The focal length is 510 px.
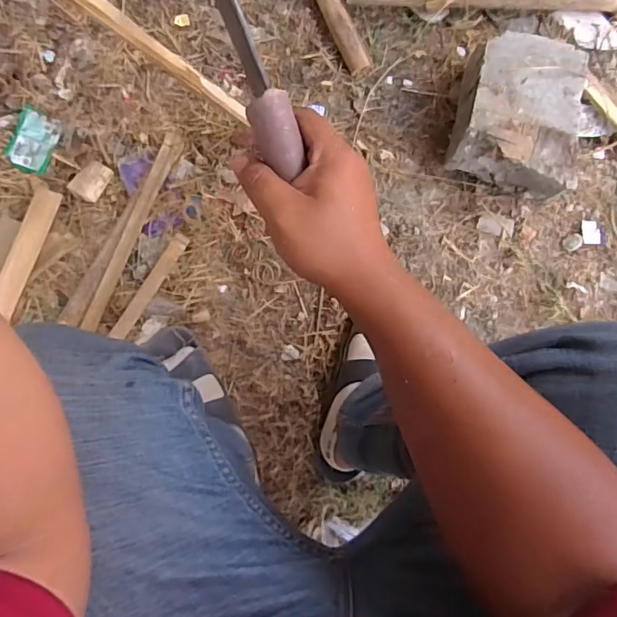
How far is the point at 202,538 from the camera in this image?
1.210 ft

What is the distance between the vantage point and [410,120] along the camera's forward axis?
0.727 meters

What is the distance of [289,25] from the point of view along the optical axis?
2.380 ft

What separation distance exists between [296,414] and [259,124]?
49.0cm

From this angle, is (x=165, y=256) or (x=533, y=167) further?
(x=165, y=256)

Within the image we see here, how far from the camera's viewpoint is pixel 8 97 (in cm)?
71.3

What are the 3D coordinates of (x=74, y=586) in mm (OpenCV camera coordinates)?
(-114, 133, 277)

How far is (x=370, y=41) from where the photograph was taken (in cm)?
72.7

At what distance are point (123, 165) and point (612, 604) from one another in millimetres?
715

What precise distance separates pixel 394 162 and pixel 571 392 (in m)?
0.454

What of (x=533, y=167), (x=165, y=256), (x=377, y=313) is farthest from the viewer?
(x=165, y=256)

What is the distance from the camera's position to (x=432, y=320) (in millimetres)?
314

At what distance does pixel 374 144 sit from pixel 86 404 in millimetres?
545

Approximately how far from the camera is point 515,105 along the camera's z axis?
0.626 m

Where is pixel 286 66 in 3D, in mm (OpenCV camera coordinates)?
(-33, -370, 731)

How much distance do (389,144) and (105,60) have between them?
1.446 ft

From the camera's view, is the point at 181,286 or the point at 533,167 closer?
the point at 533,167

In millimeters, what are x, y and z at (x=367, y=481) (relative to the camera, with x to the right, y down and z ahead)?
(81, 228, 732)

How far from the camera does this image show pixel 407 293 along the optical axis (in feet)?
1.039

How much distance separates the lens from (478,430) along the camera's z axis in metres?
0.300

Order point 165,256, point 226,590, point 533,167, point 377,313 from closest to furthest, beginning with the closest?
1. point 377,313
2. point 226,590
3. point 533,167
4. point 165,256

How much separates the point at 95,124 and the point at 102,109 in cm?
2.4

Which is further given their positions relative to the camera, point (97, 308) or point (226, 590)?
point (97, 308)
